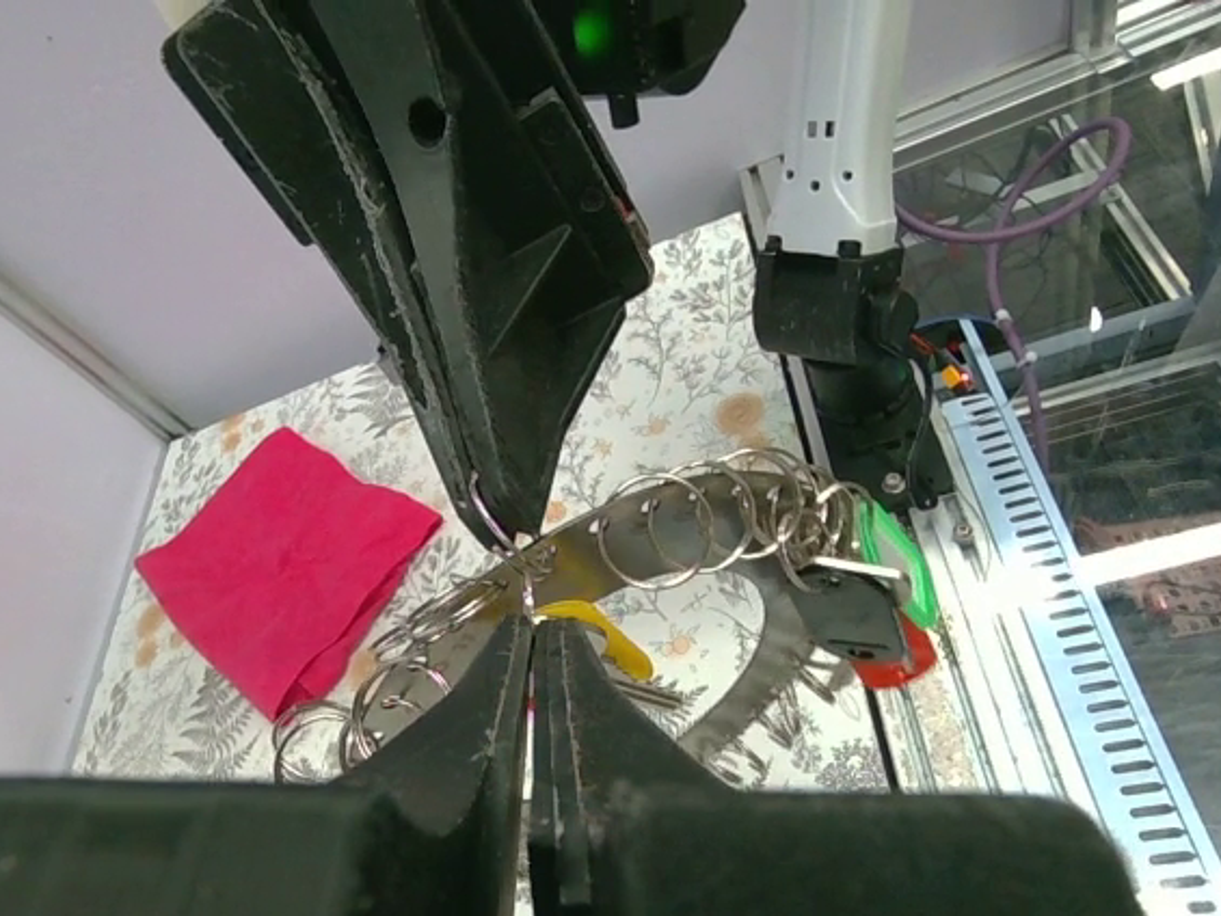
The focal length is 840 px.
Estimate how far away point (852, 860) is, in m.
0.03
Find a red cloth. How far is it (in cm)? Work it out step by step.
Pixel: (277, 577)
Opposite edges: (203, 655), (371, 487)
Size in the image = √((371 − 203)² + (655 − 487)²) = 238 px
Physical size ≈ 21.5 cm
Depth = focal length × physical size ÷ size in the image = 840 × 21.5 ÷ 238 = 75.9 cm
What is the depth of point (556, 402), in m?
0.18
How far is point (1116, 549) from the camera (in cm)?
47.6
